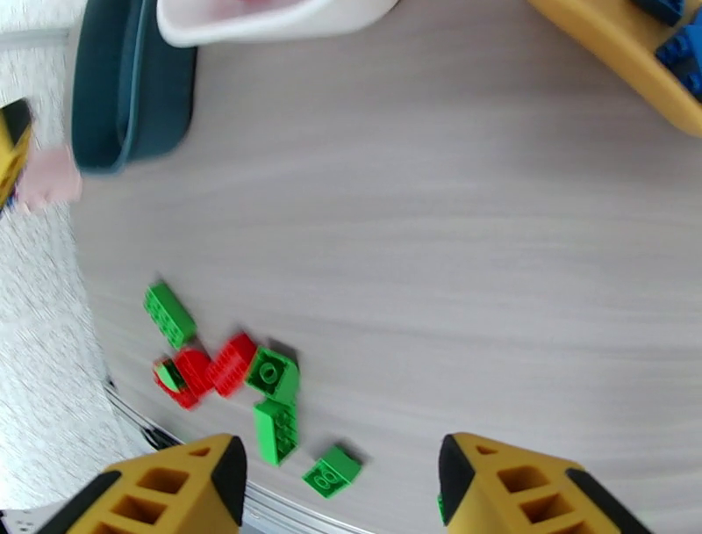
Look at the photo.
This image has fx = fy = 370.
What's the camera depth reading for the yellow tray at (612, 28) in cm?
Answer: 7.1 cm.
For the fingers to point straight at the dark teal tray at (142, 95), how much horizontal and vertical travel is needed in cm?
Answer: Left: 14.5 cm; up: 9.9 cm.
In the photo, does the long green lego at (171, 318) appear to the left of the hand? True or false?
Answer: True.
Side offset from my fingertips to the yellow tray at (612, 28) in cm?
Answer: Right: 8.1 cm.
